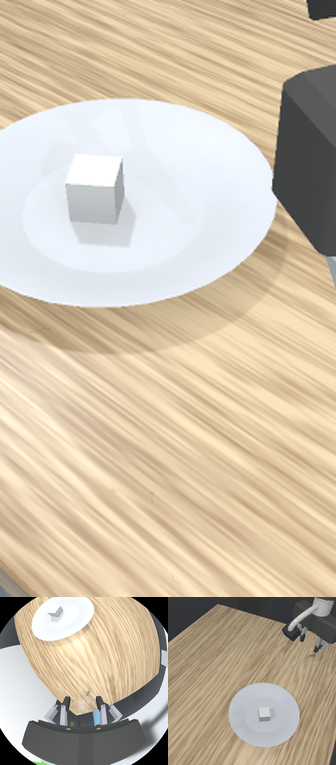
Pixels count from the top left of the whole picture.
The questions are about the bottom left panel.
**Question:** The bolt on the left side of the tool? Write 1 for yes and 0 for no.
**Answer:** 0

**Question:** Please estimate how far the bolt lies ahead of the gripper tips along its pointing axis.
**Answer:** 0.095 meters

